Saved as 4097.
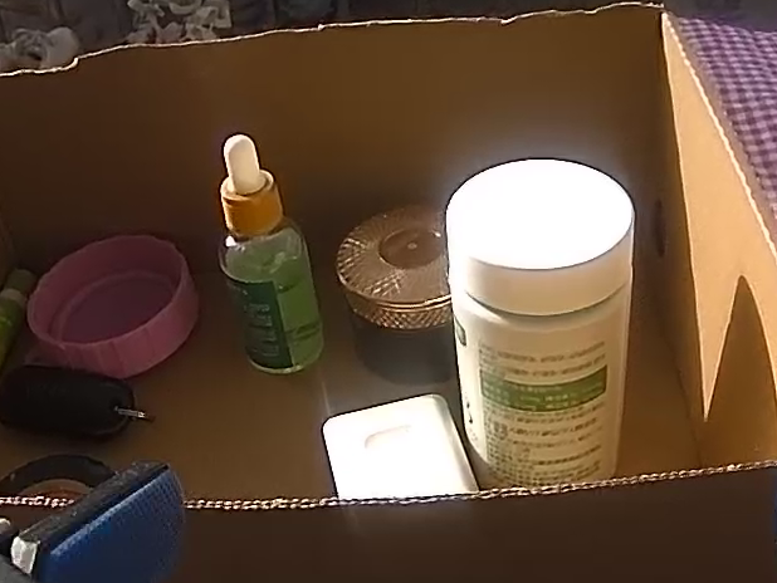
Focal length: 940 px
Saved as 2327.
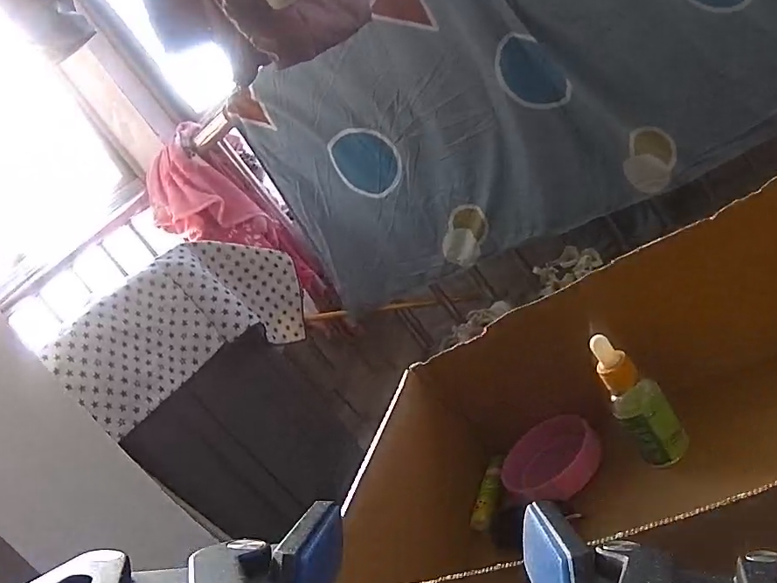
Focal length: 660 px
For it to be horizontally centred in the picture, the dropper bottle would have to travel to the left.
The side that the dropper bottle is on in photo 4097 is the left.
